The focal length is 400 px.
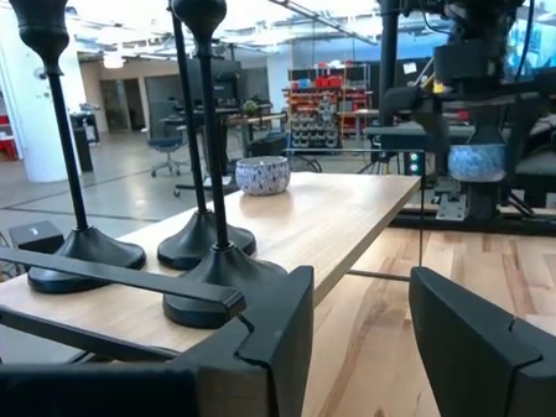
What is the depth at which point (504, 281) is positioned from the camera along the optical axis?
548 mm

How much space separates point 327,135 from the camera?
370.4 cm

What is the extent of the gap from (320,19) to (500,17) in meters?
4.00

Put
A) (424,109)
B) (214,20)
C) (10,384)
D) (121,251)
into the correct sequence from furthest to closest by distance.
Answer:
(424,109) → (121,251) → (214,20) → (10,384)

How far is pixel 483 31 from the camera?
1.104 ft

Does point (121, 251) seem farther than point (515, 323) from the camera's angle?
Yes

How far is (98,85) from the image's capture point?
4665 millimetres

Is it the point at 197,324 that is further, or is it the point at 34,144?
the point at 34,144

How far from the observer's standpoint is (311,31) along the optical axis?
13.272ft

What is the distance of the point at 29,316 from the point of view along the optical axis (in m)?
0.27

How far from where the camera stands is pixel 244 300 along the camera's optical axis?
226mm

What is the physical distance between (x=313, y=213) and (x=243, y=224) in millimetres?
72

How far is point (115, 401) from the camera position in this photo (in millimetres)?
38

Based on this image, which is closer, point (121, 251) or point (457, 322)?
point (457, 322)

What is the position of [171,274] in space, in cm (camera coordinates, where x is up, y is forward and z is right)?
(-4.7, 29.6, -7.5)

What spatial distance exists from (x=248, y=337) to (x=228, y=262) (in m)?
0.17

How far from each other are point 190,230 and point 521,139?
319mm

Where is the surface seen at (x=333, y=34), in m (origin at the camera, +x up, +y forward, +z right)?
(1.777, 4.049, 0.574)

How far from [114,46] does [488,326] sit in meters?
4.96

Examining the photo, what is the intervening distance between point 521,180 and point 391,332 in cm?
57.2

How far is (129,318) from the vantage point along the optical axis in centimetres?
25.0

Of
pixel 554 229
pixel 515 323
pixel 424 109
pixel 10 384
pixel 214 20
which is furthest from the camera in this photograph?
pixel 554 229

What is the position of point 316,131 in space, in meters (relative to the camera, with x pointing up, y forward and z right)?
(0.713, 3.725, 0.366)
